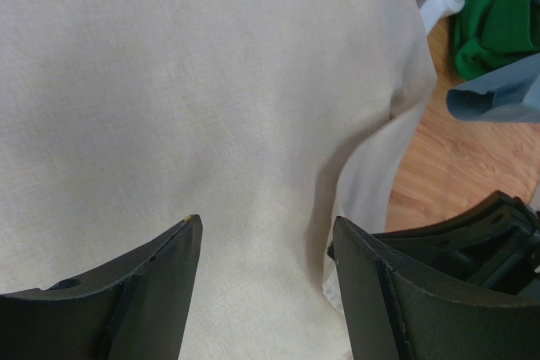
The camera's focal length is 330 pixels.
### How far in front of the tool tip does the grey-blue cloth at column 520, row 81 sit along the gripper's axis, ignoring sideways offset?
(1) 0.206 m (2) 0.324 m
(1) 0.206 m

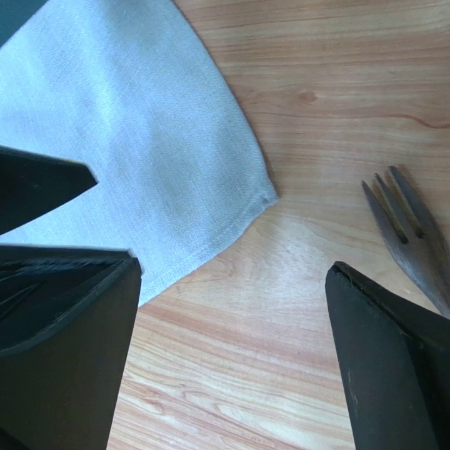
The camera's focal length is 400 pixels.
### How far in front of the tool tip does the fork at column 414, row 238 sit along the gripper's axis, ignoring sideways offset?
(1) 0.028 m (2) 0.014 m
(1) 0.028 m

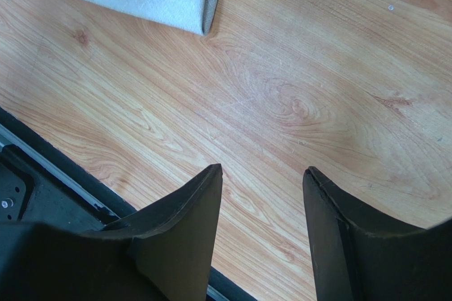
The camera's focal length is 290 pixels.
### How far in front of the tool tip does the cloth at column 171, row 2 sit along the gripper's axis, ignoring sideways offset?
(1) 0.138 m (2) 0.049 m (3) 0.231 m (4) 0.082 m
(1) 0.138 m

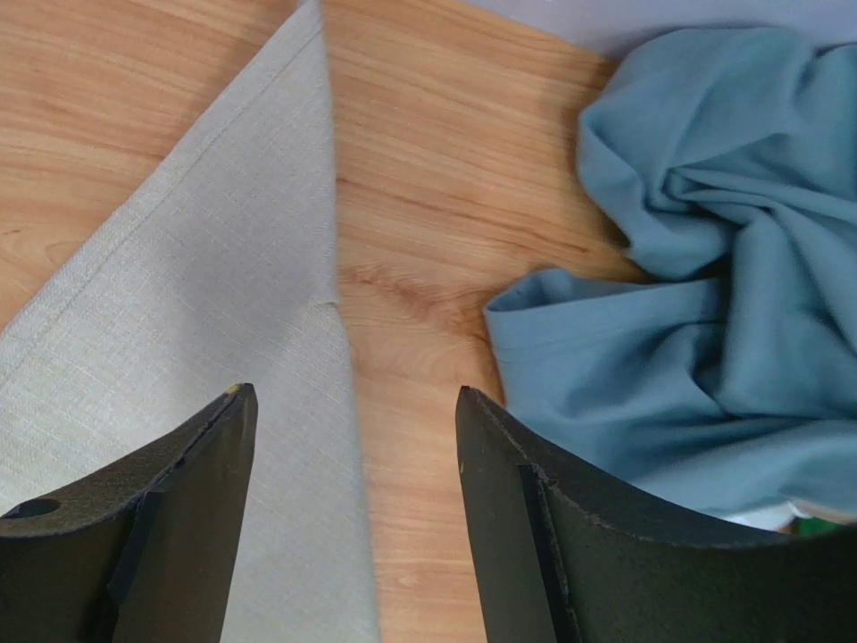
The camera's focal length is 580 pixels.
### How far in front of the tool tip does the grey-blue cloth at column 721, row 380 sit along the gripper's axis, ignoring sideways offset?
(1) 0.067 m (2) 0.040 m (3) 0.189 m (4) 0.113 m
(1) 0.067 m

